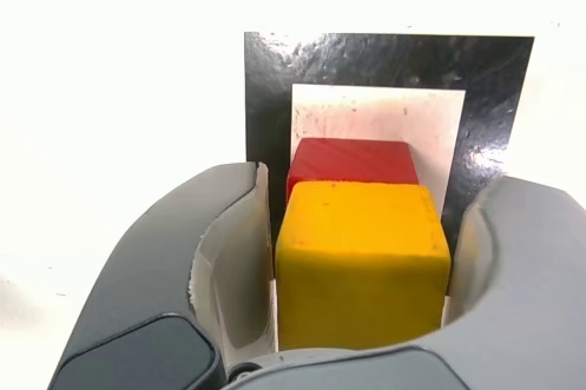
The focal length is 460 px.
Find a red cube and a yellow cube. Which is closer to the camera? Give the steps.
Red cube: at (351, 160), depth ~ 15.6 cm
Yellow cube: at (359, 263), depth ~ 10.6 cm
Depths: 10.6 < 15.6
Closer: yellow cube
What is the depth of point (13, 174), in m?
0.213
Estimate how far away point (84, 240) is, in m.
0.223
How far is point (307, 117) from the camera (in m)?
0.176
